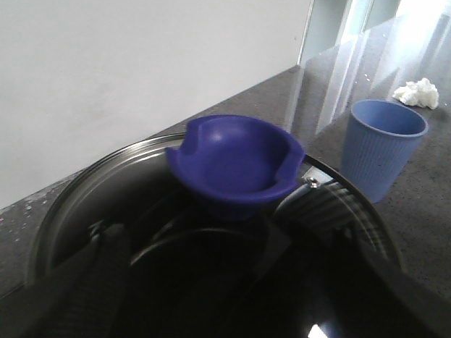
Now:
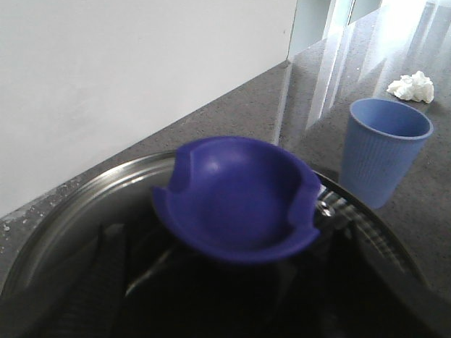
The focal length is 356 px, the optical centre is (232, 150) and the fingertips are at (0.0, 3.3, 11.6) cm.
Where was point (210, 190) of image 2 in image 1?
[213, 154]
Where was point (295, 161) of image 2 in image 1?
[284, 136]
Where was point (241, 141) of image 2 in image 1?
[242, 119]
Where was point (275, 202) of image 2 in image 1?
[265, 165]
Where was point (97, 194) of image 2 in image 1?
[118, 165]
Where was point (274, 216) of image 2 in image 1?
[264, 175]
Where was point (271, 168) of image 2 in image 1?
[264, 140]
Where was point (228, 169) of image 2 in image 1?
[229, 140]
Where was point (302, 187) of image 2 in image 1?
[289, 154]
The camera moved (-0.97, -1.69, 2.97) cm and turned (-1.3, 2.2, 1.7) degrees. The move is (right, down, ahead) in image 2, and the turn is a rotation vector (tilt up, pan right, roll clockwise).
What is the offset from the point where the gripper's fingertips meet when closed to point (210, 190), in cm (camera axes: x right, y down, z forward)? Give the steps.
Match in image 1: (213, 154)
Lens distortion: small
Without the rotation = (213, 154) rotated by (1.3, -2.2, -1.7) degrees = (199, 147)
Parallax in y = 147 − 190 = -43 px
Pixels from centre = 147 − 150 = -3 px
Depth = (focal length × move down − pixels from centre × move ahead) / parallax = (356 × (-1.69) − (-3) × 2.97) / (-43) = (-601.64 − (-8.91)) / (-43) = -592.73 / (-43) = 13.8 cm
Right of the camera = (x − centre x) × depth / focal length = (210 − 232) × 13.8 / 356 = -0.9 cm
Down from the camera = (y − centre y) × depth / focal length = (190 − 150) × 13.8 / 356 = 1.6 cm
Offset = (right, down, depth) − fingertips = (-0.9, 1.6, 13.8) − (0.0, 3.3, 11.6) = (-0.9, -1.7, 2.2) cm
If I closed now, would that point be between the fingertips? no
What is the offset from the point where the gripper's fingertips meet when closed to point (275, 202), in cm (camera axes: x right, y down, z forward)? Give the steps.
Match in image 1: (265, 165)
Lens distortion: small
Without the rotation = (265, 165) rotated by (1.3, -2.2, -1.7) degrees = (252, 156)
Parallax in y = 156 − 202 = -46 px
Pixels from centre = 156 − 150 = 6 px
Depth = (focal length × move down − pixels from centre × move ahead) / parallax = (356 × (-1.69) − 6 × 2.97) / (-46) = (-601.64 − 17.82) / (-46) = -619.46 / (-46) = 13.5 cm
Right of the camera = (x − centre x) × depth / focal length = (275 − 232) × 13.5 / 356 = 1.6 cm
Down from the camera = (y − centre y) × depth / focal length = (202 − 150) × 13.5 / 356 = 2.0 cm
Offset = (right, down, depth) − fingertips = (1.6, 2.0, 13.5) − (0.0, 3.3, 11.6) = (1.6, -1.3, 1.9) cm
If I closed now, would that point be between the fingertips? no
